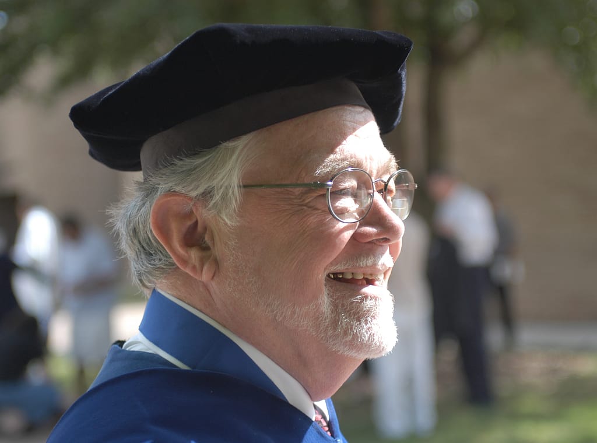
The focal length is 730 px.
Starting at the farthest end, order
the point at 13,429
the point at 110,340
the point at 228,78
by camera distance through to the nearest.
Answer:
the point at 110,340 > the point at 13,429 > the point at 228,78

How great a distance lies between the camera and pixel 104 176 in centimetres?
1998

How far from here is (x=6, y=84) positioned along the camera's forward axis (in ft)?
18.2

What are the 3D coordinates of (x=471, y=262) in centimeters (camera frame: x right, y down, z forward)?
(148, 35, 620)

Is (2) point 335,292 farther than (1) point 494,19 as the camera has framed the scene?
No

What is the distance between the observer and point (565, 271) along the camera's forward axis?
10.0m

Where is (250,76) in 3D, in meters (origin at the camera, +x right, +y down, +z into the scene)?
(-0.09, -0.27, 1.36)

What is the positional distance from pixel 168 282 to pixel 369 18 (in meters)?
4.65

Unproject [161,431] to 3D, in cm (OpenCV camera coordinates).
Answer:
(-23, 35, 120)

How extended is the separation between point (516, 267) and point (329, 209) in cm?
869

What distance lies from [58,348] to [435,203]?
6.29 metres

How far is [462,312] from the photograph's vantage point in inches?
245

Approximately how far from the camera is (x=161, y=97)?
1385 mm

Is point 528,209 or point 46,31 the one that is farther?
point 528,209

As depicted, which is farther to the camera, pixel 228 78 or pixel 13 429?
pixel 13 429

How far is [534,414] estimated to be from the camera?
6094 mm

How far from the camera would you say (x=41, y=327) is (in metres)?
6.29

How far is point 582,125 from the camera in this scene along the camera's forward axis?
392 inches

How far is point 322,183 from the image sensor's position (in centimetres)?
148

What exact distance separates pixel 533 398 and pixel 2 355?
463cm

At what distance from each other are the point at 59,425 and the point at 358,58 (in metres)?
0.89

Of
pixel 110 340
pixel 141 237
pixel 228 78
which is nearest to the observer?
pixel 228 78

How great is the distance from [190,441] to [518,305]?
9810 millimetres
